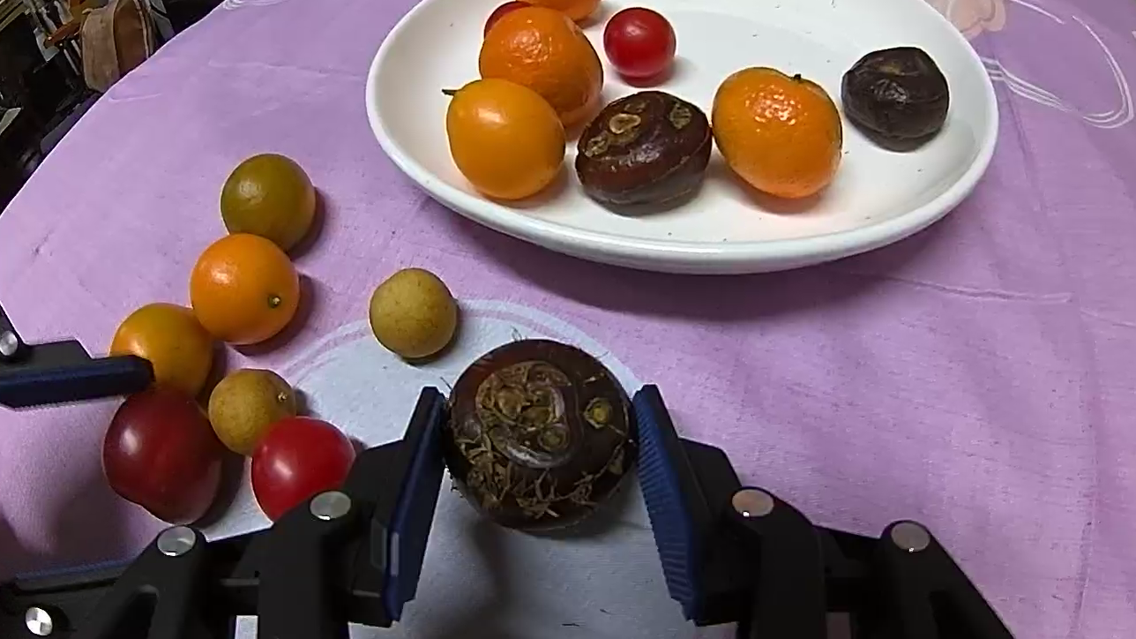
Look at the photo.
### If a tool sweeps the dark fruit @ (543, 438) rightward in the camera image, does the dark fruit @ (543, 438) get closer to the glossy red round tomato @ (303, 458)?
No.

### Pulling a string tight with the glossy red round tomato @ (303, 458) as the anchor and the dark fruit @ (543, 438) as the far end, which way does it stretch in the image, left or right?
Right.

